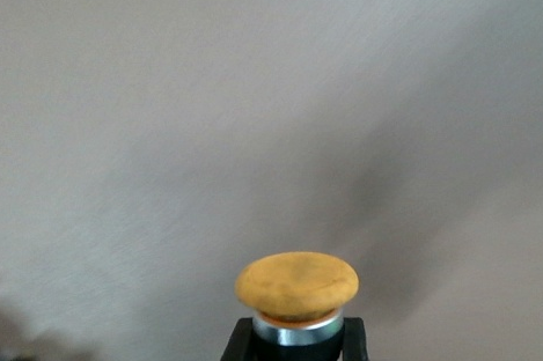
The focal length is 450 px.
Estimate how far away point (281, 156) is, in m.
0.206
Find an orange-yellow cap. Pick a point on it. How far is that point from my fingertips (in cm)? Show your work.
Where the fingertips would meet: pixel (299, 341), depth ≈ 16.4 cm
Orange-yellow cap: pixel (299, 285), depth ≈ 13.1 cm
Forward = object depth - fingertip depth = 13.1 - 16.4 = -3.3 cm
Right of the fingertips ≈ 0.2 cm
Down from the fingertips ≈ -2.9 cm
Total distance = √(forward² + right² + down²) = √((-3.3)² + 0.2² + (-2.9)²) = 4.4 cm
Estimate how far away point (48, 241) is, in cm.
21.1
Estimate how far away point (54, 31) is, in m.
0.192
